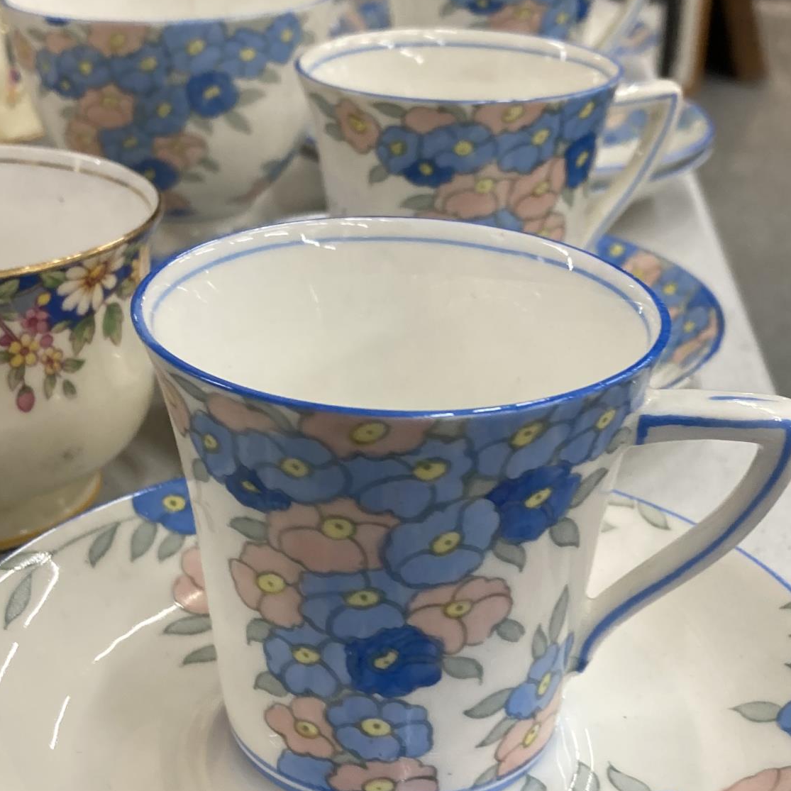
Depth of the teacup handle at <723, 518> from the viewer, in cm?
Approximately 27.8 cm
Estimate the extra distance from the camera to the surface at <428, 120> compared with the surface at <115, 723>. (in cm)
Approximately 6.9 cm
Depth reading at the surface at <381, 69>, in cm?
Approximately 41.3 cm
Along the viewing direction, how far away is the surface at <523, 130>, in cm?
Approximately 36.2 cm
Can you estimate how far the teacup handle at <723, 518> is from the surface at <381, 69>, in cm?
Approximately 17.2 cm
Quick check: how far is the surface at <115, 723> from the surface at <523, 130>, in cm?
Approximately 13.8 cm
